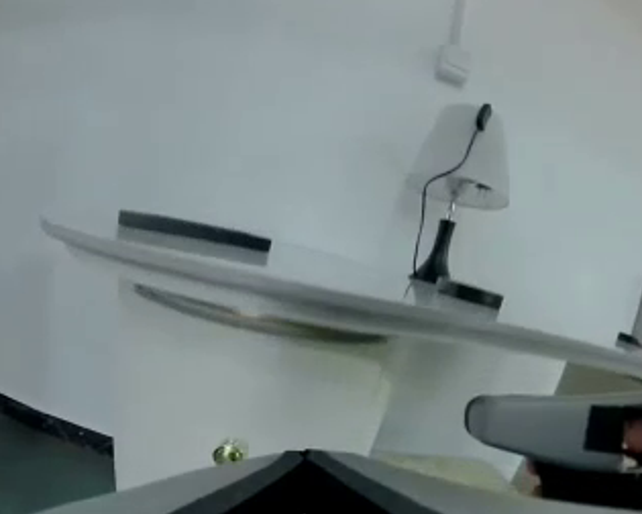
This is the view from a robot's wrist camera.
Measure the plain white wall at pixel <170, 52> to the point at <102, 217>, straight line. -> 46.5 cm
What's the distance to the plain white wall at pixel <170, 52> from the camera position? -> 69.8 cm
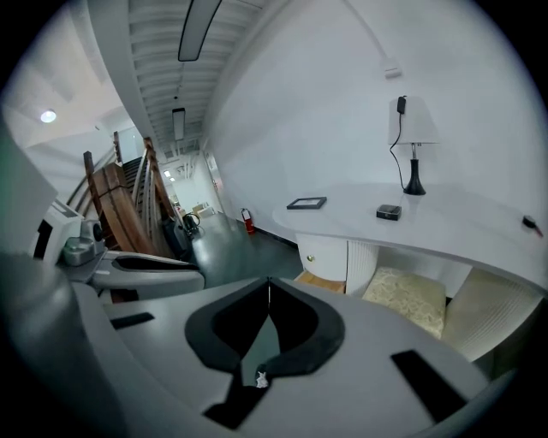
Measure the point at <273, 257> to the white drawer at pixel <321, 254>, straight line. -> 109.5 cm
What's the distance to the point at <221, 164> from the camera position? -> 242.7 cm
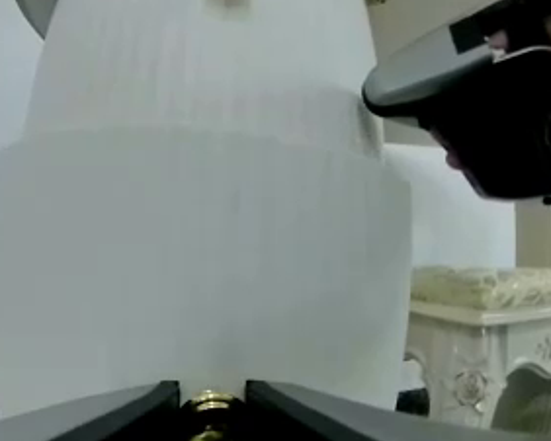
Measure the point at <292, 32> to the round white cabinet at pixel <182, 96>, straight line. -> 8.2 cm
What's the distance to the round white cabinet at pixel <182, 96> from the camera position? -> 13.1 cm
